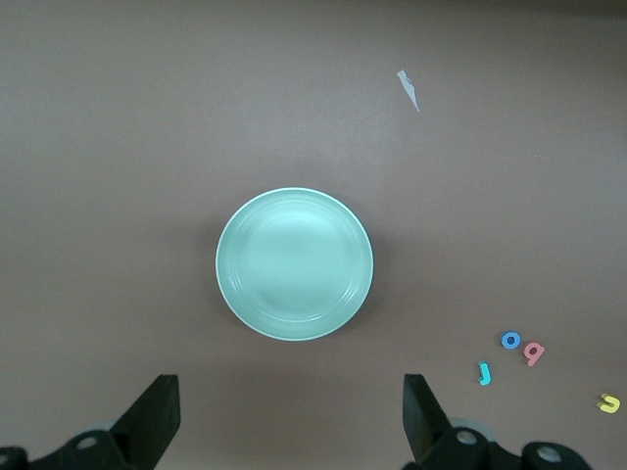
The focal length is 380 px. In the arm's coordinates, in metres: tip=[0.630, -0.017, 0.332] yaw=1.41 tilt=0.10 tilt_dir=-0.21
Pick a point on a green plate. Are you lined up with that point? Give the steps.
Green plate: at (295, 254)
Where the gripper would land: (309, 238)
Error right in the image ~ -0.019 m
Error up in the image ~ -0.020 m
Image right, in the arm's axes = (cos(yaw), sin(yaw)) = (cos(1.41), sin(1.41)) = (0.160, 0.987)
Image up, in the arm's axes = (-sin(yaw), cos(yaw)) = (-0.987, 0.160)
Move = error right * image right + error up * image up = -0.019 * (0.160, 0.987) + (-0.020) * (-0.987, 0.160) = (0.017, -0.022) m
New position = tip + move = (0.630, -0.017) + (0.017, -0.022) = (0.647, -0.039) m
Length of the move = sqrt(0.017**2 + (-0.022)**2) = 0.028 m
Lined up (within 0.02 m)? 0.028 >= 0.02, so no
